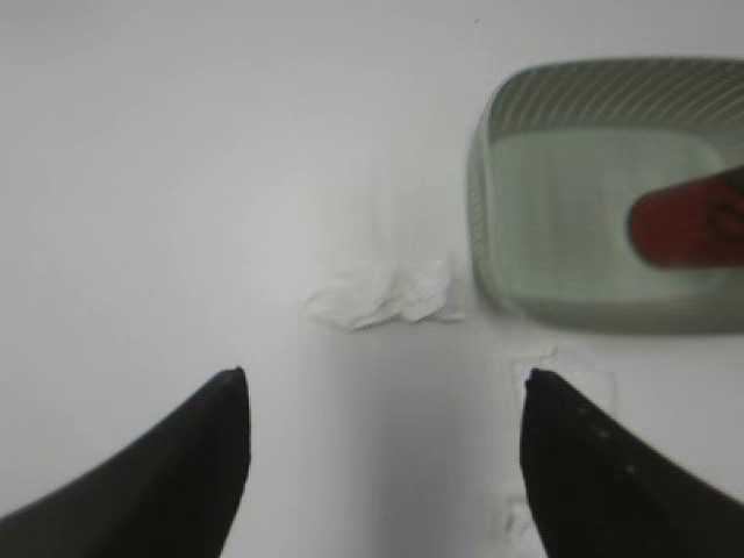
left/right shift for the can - 18.3cm right.
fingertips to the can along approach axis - 22.5cm.
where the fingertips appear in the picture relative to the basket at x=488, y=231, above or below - Below.
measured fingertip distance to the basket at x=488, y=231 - 28.2cm.
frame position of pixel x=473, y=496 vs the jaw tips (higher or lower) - Lower.
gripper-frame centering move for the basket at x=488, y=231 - 7.3cm right; 4.3cm down.
